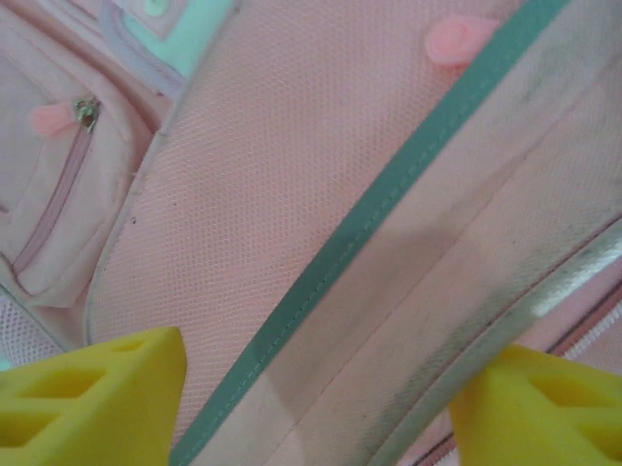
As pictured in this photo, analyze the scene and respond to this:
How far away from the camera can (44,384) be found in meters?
0.07

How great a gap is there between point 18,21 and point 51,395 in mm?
191

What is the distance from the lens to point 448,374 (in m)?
0.08

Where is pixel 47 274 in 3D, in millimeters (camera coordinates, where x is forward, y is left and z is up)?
(180, 126, -21)

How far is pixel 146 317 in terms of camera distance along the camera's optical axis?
143mm

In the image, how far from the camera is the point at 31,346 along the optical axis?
0.602 ft

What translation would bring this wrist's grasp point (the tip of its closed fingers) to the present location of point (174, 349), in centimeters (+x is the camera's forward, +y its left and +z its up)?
(-0.6, 3.3, 0.2)

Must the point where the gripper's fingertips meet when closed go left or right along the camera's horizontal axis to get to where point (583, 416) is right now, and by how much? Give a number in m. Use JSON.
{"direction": "right", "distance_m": 0.041}

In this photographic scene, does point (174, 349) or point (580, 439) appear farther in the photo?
point (174, 349)

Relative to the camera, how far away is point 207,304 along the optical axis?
13.4cm

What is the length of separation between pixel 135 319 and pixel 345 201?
0.09 metres

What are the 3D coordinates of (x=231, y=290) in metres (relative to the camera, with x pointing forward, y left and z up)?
(0.130, 0.027, -0.020)

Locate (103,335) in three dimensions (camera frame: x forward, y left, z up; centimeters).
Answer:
(15.3, 8.4, -4.2)

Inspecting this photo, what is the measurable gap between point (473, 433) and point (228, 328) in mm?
81

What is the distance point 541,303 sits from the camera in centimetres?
7.3

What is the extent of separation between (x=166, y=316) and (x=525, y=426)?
4.62 inches

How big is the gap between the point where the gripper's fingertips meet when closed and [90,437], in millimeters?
51

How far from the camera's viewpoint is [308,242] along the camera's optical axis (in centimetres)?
11.8

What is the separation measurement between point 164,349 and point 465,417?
68mm

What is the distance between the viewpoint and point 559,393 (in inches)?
2.76

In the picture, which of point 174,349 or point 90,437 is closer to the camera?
point 90,437

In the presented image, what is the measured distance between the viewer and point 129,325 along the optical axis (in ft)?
0.48

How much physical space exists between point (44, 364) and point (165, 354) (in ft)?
0.07
